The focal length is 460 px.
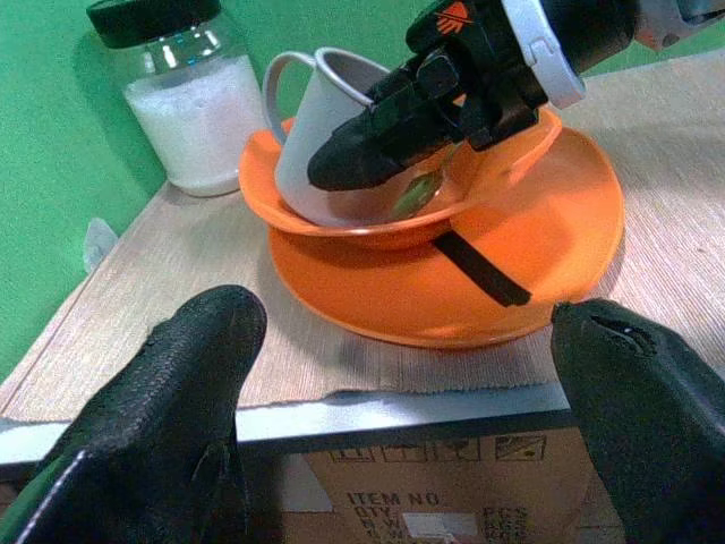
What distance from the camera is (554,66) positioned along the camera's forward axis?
0.144 m

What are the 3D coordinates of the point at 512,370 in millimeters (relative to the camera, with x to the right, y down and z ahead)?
(67, 44, 213)

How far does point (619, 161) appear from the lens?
32.0cm

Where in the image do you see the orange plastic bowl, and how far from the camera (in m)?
(499, 171), 0.254 m

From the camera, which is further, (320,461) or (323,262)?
(320,461)

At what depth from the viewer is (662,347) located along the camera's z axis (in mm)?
71

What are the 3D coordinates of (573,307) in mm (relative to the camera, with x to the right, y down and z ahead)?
(41, 7, 92)

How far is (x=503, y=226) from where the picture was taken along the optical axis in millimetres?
278

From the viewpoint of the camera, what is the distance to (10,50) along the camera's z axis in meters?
0.303

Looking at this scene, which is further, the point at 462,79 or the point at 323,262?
the point at 323,262

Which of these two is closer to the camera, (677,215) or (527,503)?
(677,215)

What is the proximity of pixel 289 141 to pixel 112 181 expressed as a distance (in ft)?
0.674

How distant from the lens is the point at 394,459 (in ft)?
1.701

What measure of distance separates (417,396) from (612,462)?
0.144 m

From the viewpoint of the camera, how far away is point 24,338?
0.966 ft

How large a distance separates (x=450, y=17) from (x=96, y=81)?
1.078ft

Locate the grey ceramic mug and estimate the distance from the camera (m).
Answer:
[322,136], 0.228 m

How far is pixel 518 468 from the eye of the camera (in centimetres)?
50.9

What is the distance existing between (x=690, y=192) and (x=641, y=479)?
0.911 ft
